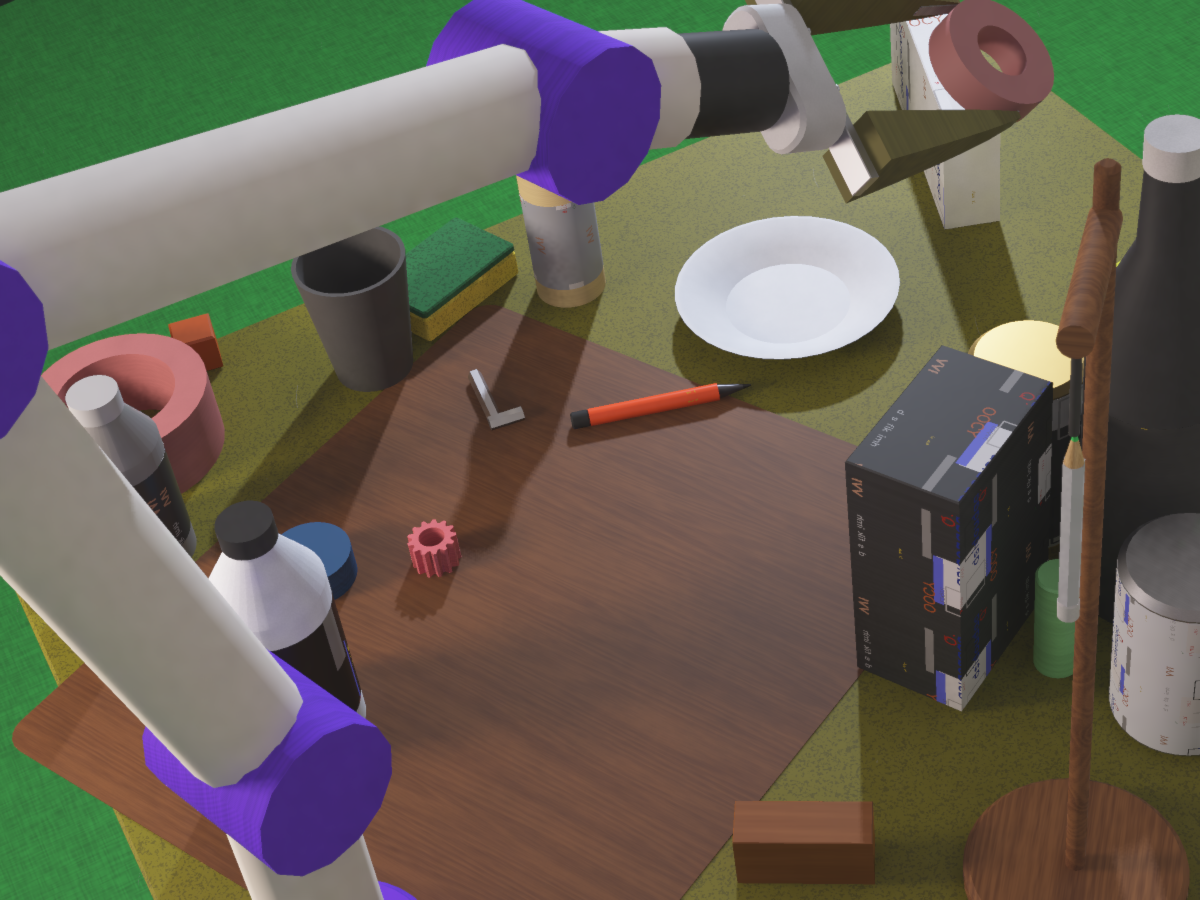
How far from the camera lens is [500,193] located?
315.3 centimetres

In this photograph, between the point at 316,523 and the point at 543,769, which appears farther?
the point at 316,523

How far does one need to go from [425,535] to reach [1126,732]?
1.365 ft

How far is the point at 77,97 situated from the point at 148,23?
21.9 centimetres

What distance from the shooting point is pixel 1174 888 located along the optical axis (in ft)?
3.430

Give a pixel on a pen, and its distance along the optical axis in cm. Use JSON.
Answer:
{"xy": [653, 404], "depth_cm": 134.9}

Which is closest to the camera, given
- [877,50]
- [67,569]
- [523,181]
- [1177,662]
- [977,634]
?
[67,569]

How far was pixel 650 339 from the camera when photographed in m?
1.410

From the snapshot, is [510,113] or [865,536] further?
[865,536]

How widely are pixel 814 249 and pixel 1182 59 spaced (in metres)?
1.938

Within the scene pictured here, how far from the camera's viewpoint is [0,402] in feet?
2.303

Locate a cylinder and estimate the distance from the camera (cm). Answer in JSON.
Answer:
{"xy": [1049, 628], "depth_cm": 113.9}

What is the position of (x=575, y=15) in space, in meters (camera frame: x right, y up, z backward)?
(-0.039, 0.693, -3.478)

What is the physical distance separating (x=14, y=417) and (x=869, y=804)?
0.525 metres

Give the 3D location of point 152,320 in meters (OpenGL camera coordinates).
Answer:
(-0.623, 0.180, -3.034)

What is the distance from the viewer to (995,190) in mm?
1436

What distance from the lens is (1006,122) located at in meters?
1.124

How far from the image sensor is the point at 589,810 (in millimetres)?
1139

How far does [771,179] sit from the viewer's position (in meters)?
1.519
